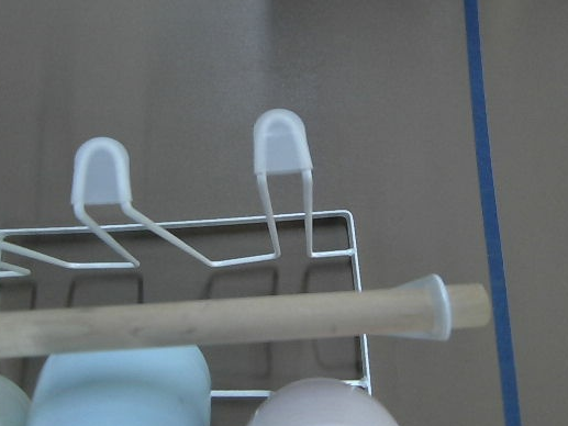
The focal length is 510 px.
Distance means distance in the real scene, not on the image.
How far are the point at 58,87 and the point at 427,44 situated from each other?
26.7cm

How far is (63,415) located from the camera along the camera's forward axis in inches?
6.44

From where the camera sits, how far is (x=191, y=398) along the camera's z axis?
18.8cm

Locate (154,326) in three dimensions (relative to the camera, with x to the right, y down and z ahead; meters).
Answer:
(-0.038, 0.033, 0.151)

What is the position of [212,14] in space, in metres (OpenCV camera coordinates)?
(-0.053, -0.146, 0.369)

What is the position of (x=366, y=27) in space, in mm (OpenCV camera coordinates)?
(61, -137, 370)

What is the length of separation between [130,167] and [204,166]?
50 millimetres

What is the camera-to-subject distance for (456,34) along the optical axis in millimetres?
370

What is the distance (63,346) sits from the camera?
150 mm

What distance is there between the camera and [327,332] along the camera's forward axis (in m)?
0.154

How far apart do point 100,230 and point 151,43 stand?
0.197m

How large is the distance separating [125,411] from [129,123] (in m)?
0.234

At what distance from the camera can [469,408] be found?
317mm

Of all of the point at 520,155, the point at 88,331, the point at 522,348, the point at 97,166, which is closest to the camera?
the point at 88,331

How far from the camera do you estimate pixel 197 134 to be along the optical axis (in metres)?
0.350

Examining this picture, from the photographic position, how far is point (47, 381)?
7.57 inches

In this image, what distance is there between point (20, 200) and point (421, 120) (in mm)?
279

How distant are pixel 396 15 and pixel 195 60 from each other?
0.152 meters

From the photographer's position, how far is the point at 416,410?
316 mm

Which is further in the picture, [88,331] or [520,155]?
[520,155]

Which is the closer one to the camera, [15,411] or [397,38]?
[15,411]

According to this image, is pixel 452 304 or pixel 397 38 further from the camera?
pixel 397 38

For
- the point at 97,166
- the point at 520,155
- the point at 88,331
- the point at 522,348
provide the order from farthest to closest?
the point at 520,155
the point at 522,348
the point at 97,166
the point at 88,331
